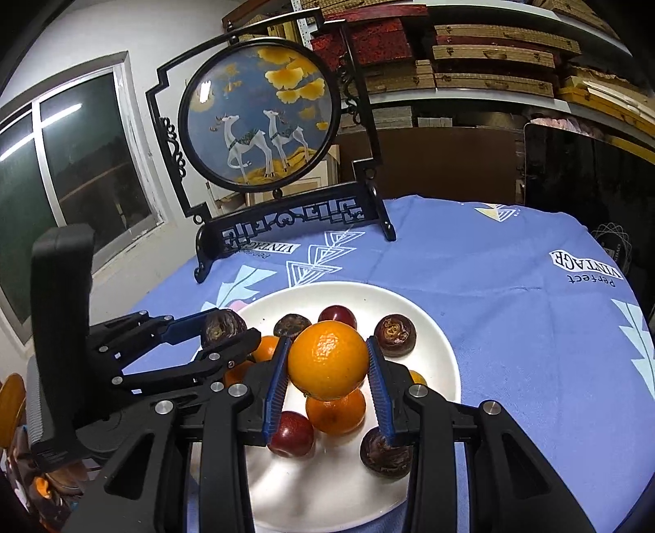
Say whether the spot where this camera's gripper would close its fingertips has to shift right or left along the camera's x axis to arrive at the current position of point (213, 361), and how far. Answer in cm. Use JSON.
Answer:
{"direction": "left", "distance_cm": 6.7}

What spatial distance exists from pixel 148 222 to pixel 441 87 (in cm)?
159.4

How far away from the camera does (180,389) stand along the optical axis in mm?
110

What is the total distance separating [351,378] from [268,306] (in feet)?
0.698

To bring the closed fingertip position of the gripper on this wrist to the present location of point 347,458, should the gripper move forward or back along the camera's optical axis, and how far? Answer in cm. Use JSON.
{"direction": "forward", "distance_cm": 2.9}

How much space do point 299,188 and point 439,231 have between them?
1.022m

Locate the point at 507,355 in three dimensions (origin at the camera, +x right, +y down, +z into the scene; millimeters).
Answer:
(174, 74, 194)

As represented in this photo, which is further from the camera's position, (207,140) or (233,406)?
(207,140)

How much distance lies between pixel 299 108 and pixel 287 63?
9.4 cm

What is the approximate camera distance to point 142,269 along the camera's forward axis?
41.91 inches

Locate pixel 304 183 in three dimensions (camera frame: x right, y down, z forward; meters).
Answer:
(-0.129, -0.502, 1.252)

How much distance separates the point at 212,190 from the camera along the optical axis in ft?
4.361

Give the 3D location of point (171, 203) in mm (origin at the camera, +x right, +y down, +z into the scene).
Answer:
(-870, -414, 1151)

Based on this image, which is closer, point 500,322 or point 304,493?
point 304,493

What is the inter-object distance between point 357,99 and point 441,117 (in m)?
0.783

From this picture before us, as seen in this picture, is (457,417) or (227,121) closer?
(457,417)

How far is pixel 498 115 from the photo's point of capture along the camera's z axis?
2.356 feet

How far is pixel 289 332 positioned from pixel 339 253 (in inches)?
8.25

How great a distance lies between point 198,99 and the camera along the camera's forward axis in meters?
0.333

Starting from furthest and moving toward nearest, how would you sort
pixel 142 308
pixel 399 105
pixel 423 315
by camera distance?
pixel 399 105 → pixel 142 308 → pixel 423 315

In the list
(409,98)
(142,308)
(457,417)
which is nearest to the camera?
(457,417)

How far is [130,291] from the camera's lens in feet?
3.303

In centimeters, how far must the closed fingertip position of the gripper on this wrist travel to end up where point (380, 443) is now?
8.5

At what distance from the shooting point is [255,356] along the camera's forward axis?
21.3cm

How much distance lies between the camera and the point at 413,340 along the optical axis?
21.7cm

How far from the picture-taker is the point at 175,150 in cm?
38.3

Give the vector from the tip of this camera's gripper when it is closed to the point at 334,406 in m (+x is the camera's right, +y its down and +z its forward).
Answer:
(0.003, 0.053, 0.033)
